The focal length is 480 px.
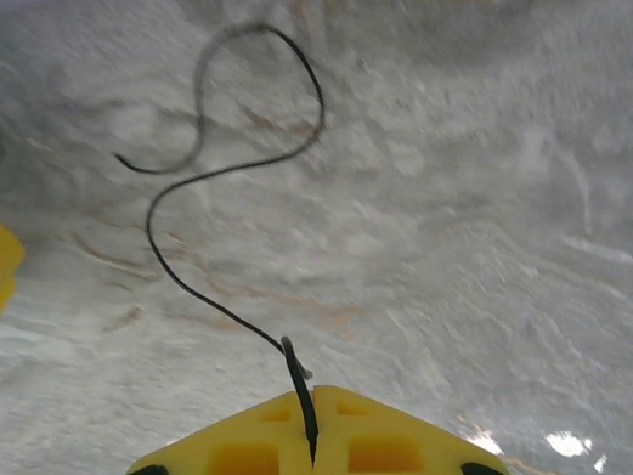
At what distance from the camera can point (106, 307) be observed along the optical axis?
222mm

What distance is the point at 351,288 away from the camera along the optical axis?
195 millimetres

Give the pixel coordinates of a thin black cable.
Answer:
(297, 371)

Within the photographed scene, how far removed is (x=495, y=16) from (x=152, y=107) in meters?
0.147

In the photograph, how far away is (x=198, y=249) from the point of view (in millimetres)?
210

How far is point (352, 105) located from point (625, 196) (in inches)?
4.15

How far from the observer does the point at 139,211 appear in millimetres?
216

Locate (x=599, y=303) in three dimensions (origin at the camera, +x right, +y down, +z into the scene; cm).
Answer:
(10.3, 2.4, 17.4)

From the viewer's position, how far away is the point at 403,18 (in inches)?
7.28

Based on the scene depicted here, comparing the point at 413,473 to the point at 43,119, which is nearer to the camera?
the point at 413,473

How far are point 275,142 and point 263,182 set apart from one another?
0.018 metres

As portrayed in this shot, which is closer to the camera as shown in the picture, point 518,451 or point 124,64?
point 518,451

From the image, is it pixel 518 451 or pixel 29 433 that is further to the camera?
pixel 29 433

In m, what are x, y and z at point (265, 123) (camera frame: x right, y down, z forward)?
(-0.022, -0.048, 0.200)

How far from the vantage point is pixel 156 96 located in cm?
21.1

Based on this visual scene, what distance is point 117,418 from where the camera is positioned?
22.4 centimetres

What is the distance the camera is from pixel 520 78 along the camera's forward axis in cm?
17.6

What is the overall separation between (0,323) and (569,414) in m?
0.264
